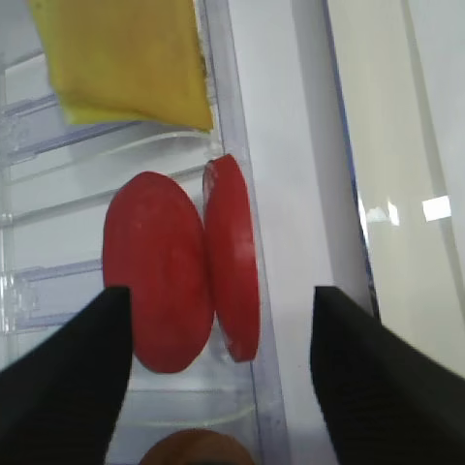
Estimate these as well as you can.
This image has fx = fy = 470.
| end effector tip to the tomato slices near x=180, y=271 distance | 0.091 m |
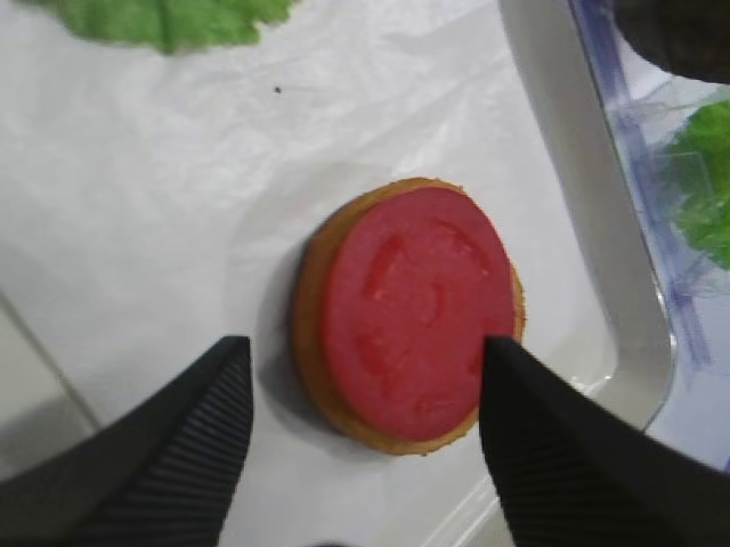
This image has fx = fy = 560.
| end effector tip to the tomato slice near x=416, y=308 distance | 0.065 m |
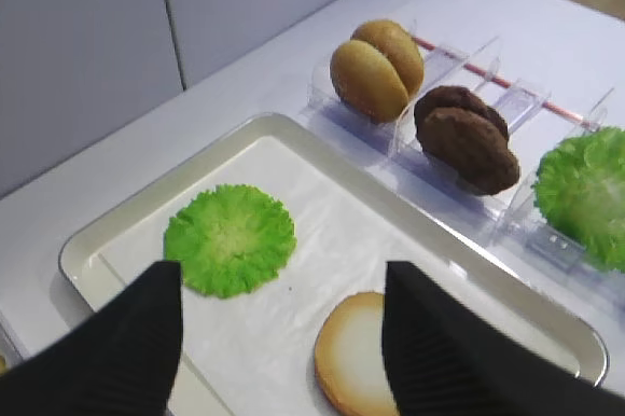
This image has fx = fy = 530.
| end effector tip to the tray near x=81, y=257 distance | 0.383 m |
